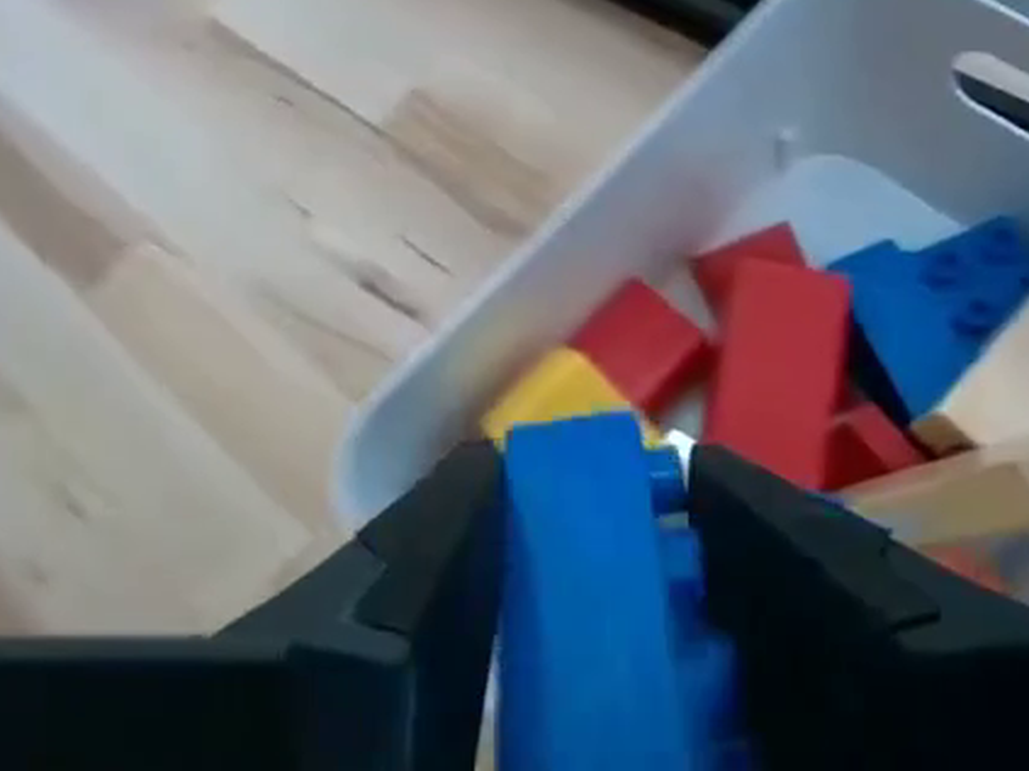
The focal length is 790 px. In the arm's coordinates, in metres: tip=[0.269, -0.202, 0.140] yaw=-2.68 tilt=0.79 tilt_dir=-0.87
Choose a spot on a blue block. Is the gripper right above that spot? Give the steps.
Blue block: pixel (585, 565)
Spot straight below the gripper: (598, 471)
Error right in the image: about 0.000 m
Error up in the image: about -0.013 m
Image right, in the arm's axes = (cos(yaw), sin(yaw)) = (cos(-2.68), sin(-2.68)) = (-0.895, -0.445)
Image up, in the arm's axes = (-sin(yaw), cos(yaw)) = (0.445, -0.895)
Move = error right * image right + error up * image up = 0.000 * (-0.895, -0.445) + (-0.013) * (0.445, -0.895) = (-0.006, 0.012) m
Target = tip + move = (0.269, -0.202) + (-0.006, 0.012) = (0.263, -0.190) m
Length of the move = sqrt((-0.006)^2 + 0.012^2) = 0.013 m
Lined up (within 0.02 m)? 0.013 < 0.02, so yes
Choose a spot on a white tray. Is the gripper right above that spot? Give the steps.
White tray: pixel (538, 312)
Spot straight below the gripper: (598, 471)
Error right in the image: about -0.027 m
Error up in the image: about 0.063 m
Image right, in the arm's axes = (cos(yaw), sin(yaw)) = (cos(-2.68), sin(-2.68)) = (-0.895, -0.445)
Image up, in the arm's axes = (-sin(yaw), cos(yaw)) = (0.445, -0.895)
Move = error right * image right + error up * image up = -0.027 * (-0.895, -0.445) + 0.063 * (0.445, -0.895) = (0.052, -0.044) m
Target = tip + move = (0.269, -0.202) + (0.052, -0.044) = (0.321, -0.246) m
Length of the move = sqrt(0.052^2 + (-0.044)^2) = 0.068 m
Lined up (within 0.02 m)? 0.068 >= 0.02, so no
